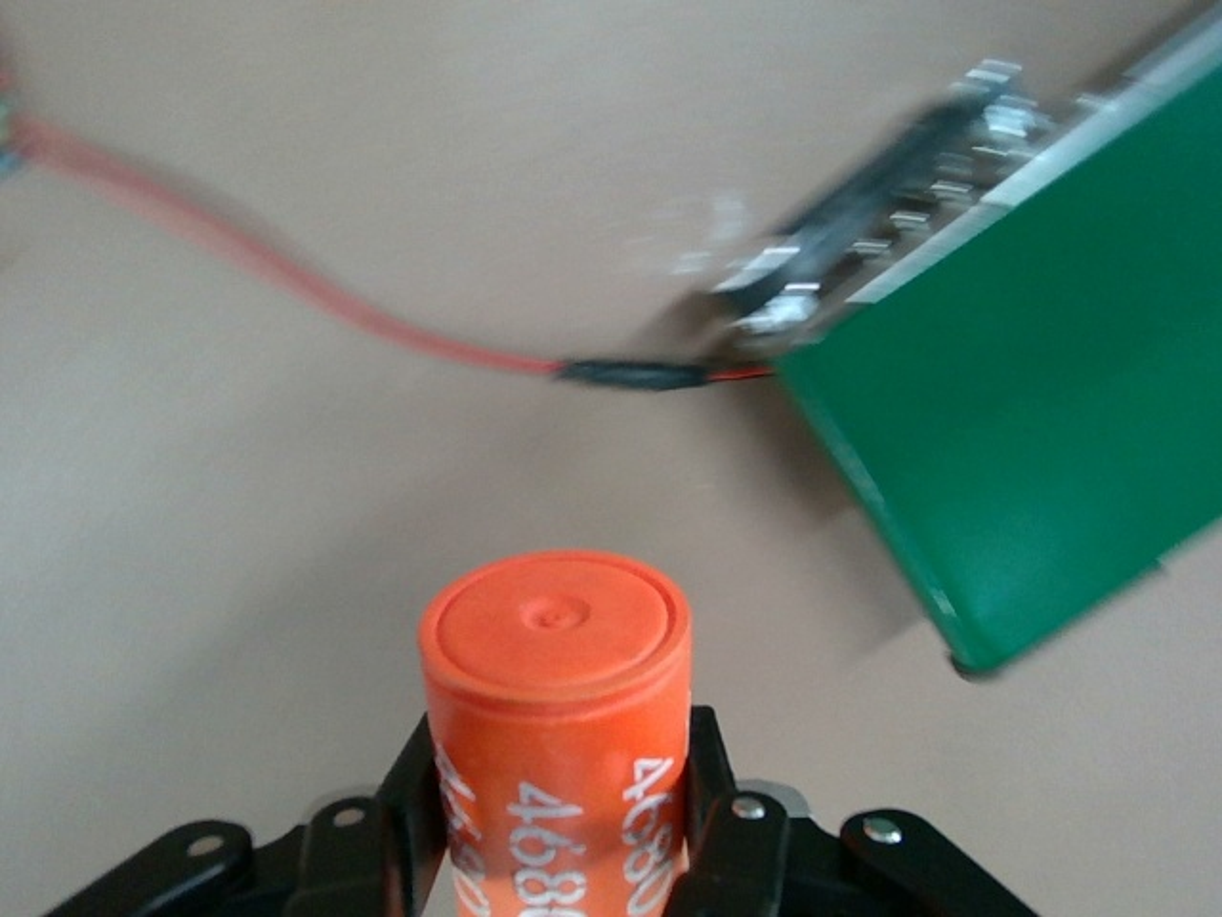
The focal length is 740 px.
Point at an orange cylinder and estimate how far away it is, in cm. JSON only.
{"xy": [554, 650], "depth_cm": 12.0}
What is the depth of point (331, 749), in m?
0.325
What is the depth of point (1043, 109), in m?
0.280
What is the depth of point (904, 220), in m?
0.229
